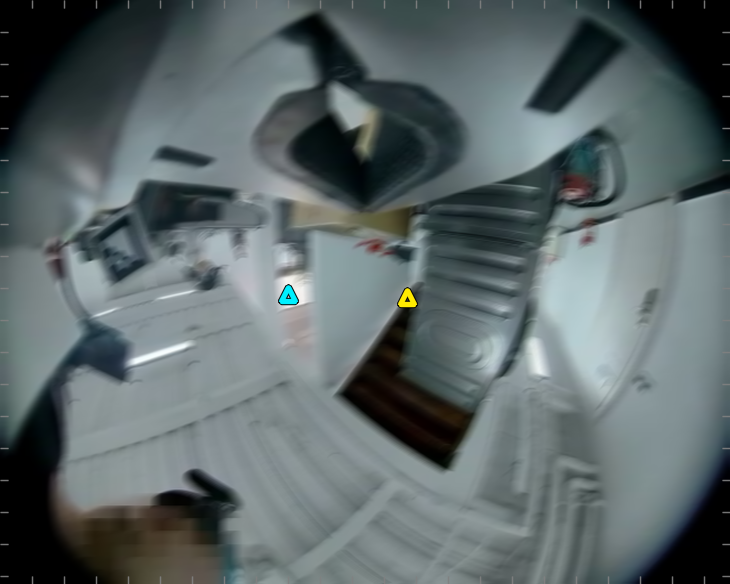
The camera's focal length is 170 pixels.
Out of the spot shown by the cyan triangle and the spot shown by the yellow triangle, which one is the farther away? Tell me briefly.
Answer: It would be the spot shown by the cyan triangle.
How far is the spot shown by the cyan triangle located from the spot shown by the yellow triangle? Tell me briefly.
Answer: Somewhere around 10.5 feet.
